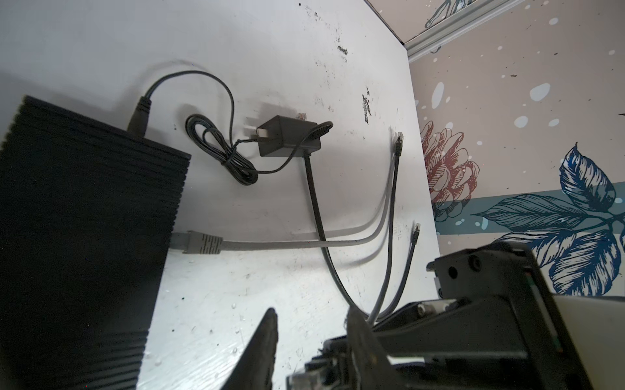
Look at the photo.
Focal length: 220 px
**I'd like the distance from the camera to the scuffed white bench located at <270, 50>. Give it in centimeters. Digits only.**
23.1

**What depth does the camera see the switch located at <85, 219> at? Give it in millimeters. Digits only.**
97

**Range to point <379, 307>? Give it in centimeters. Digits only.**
31.5

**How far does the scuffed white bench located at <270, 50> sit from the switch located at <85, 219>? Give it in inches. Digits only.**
8.2

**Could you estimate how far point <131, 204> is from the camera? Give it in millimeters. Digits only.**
110

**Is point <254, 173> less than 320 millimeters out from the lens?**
yep

